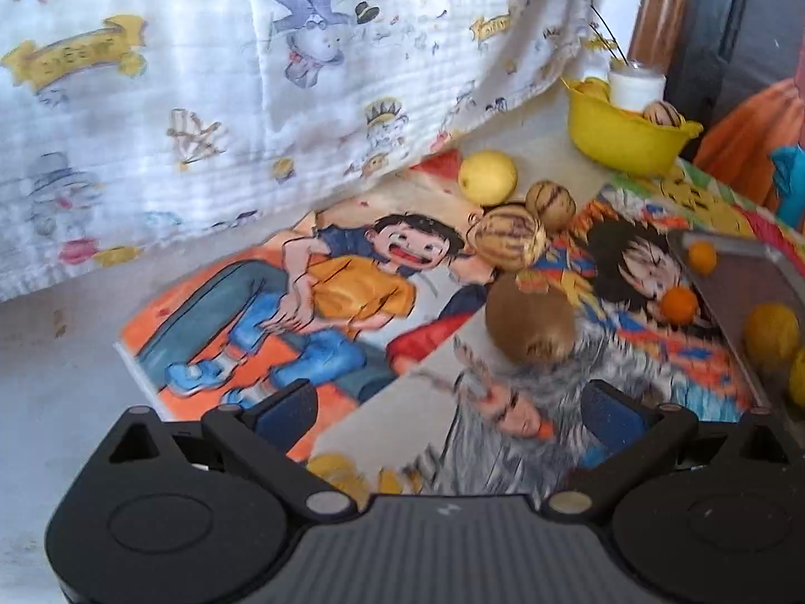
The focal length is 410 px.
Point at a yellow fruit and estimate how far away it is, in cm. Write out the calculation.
Location: (487, 176)
Opposite edges: (458, 178), (517, 178)
Apparent size = 517 - 458 = 59 px
Real size ≈ 5.7 cm
Depth = focal length · real size / apparent size = 410 · 5.7 / 59 = 39.6 cm
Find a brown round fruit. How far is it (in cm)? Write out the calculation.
Location: (530, 319)
Opposite edges: (527, 271), (531, 363)
Apparent size = √((531 - 527)² + (363 - 271)²) = 92 px
Real size ≈ 5.6 cm
Depth = focal length · real size / apparent size = 410 · 5.6 / 92 = 25.0 cm
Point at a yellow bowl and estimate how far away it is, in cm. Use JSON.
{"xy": [617, 138], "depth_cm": 49.3}
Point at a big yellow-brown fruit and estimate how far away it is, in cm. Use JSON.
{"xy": [772, 337], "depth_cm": 25.4}
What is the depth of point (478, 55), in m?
0.314
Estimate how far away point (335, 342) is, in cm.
24.1
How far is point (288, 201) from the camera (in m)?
0.252
